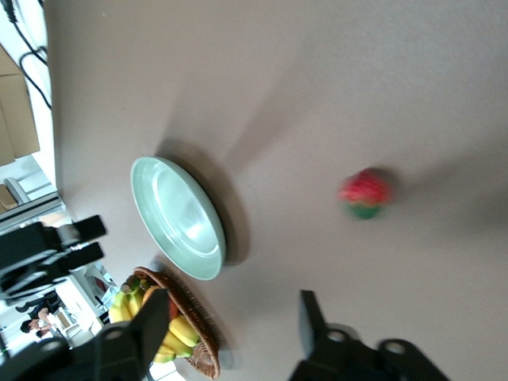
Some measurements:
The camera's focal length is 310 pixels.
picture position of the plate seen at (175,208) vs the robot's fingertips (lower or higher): higher
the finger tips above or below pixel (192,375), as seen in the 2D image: above
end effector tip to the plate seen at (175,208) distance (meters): 0.33
